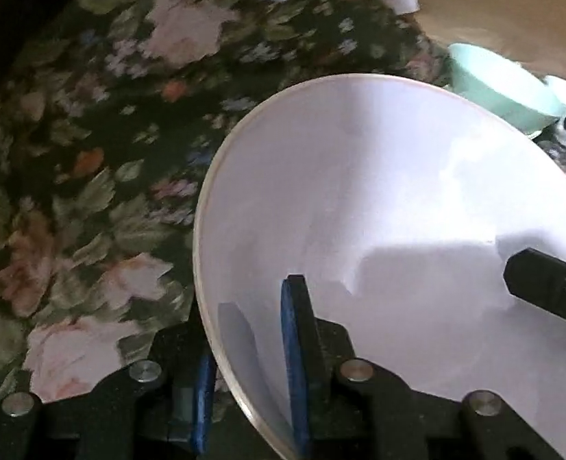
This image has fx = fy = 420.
Which one's nearer, the spot at 490,96 or the spot at 18,136?
The spot at 18,136
Depth-wise, how much farther is the spot at 147,259 than the spot at 362,77? A rough figure will do.
Approximately 6 cm
Looking at this photo, what's the depth of the spot at 118,169? A rough figure will do.
Approximately 24 cm
